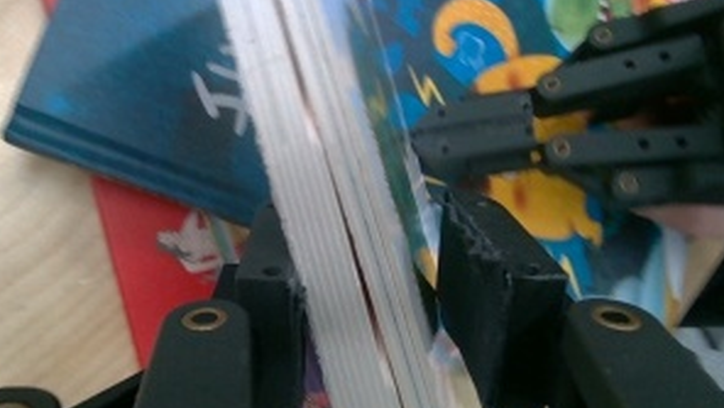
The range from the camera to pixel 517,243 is 3.3 in.
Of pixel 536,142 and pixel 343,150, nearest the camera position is pixel 343,150.
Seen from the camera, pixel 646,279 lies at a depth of 10.2 in.
